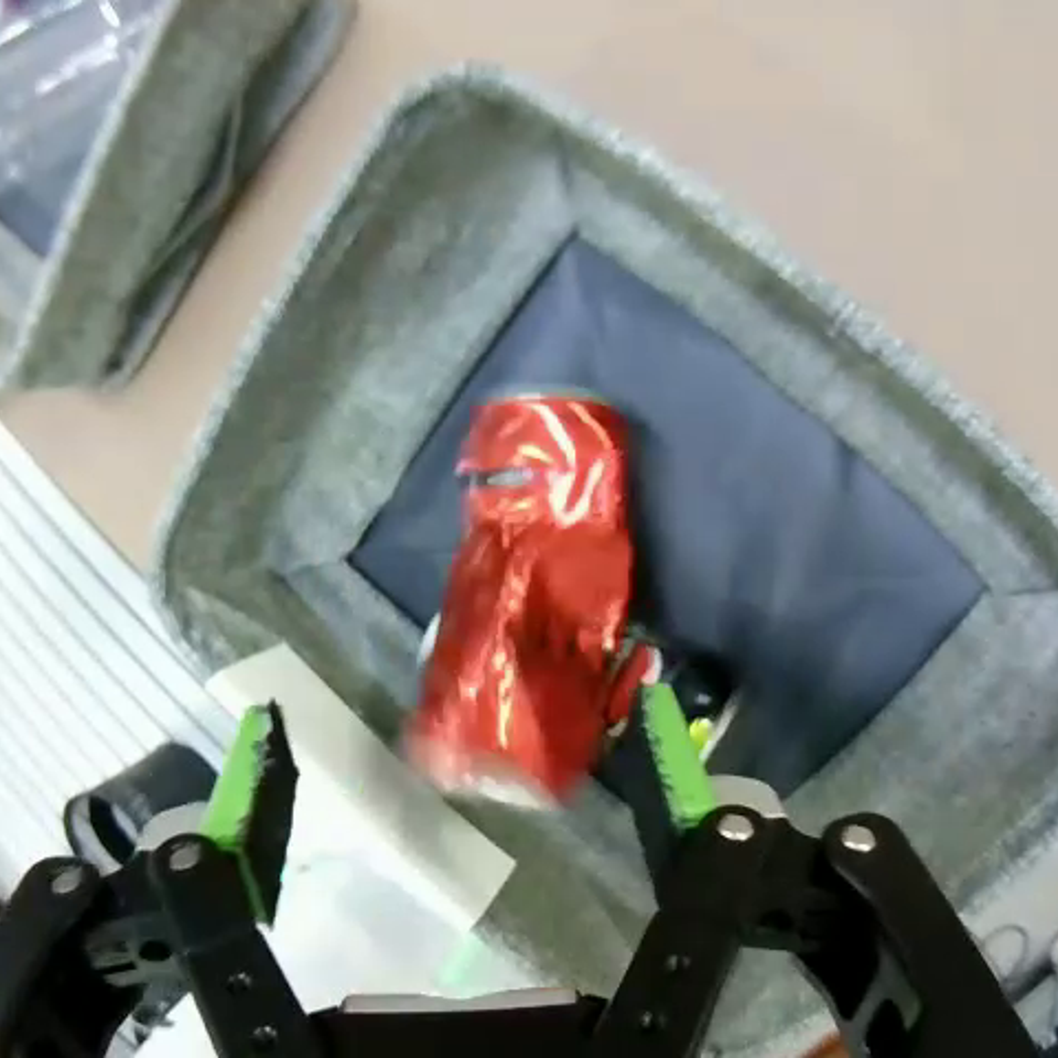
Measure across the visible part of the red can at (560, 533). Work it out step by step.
Physical size ≈ 12.2 cm
Opposite edges: (515, 786), (585, 398)
Size in pixels = √((585 − 515)² + (786 − 398)²) = 394 px
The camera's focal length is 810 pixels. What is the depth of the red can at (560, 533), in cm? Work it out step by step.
Depth = focal length × physical size ÷ size in pixels = 810 × 12.2 ÷ 394 = 25.1 cm
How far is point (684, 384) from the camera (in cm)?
27.9
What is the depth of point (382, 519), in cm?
33.0
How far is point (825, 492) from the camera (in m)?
0.267
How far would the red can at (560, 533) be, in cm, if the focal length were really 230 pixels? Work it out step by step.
Depth = focal length × physical size ÷ size in pixels = 230 × 12.2 ÷ 394 = 7.1 cm
